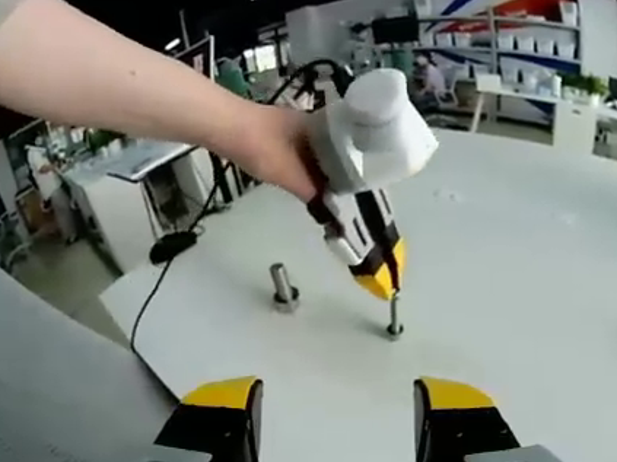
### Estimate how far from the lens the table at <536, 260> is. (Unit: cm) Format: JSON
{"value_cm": 37.7}

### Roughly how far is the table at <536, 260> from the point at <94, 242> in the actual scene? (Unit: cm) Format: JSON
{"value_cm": 352.6}

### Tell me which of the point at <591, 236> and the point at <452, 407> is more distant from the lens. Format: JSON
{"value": "point at <591, 236>"}

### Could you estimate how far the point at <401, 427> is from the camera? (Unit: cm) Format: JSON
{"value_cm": 23.1}

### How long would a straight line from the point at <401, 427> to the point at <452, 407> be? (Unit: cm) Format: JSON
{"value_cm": 20.4}

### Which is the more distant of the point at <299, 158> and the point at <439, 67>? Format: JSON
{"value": "point at <439, 67>"}

